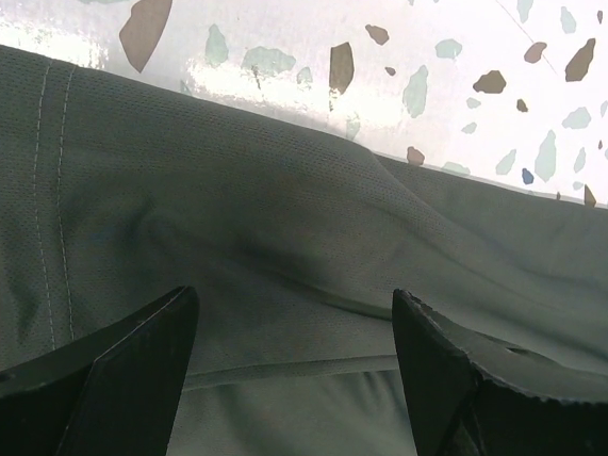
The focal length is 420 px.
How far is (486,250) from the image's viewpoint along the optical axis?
0.689 feet

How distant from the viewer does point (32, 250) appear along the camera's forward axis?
0.14 meters

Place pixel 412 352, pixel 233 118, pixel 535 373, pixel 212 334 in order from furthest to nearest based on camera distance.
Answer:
pixel 212 334, pixel 233 118, pixel 412 352, pixel 535 373

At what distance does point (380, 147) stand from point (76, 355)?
0.464ft

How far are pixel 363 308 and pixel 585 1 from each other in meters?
0.19

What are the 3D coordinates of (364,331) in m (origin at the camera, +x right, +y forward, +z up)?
(0.028, 0.192, -0.048)

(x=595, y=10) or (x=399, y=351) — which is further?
(x=595, y=10)

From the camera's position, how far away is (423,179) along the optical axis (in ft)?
0.63

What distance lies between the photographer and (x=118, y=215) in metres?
0.15

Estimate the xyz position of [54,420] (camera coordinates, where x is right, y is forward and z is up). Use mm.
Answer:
(-40, 67, -31)

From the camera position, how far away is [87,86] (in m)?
0.13

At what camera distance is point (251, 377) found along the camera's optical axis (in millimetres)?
176

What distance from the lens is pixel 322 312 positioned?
0.603 feet

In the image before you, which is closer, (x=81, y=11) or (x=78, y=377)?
(x=78, y=377)

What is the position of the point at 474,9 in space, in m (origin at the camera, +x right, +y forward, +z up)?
(0.076, 0.180, 0.097)

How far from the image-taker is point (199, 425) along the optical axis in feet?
0.61

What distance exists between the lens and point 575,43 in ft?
0.67

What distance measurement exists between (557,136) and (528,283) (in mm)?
82

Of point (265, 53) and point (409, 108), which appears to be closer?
point (265, 53)

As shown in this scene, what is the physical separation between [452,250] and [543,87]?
9.6 cm

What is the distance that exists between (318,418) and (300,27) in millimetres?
181

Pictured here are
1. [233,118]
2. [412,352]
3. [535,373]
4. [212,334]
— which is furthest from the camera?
[212,334]

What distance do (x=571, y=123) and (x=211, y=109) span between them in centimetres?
19.1
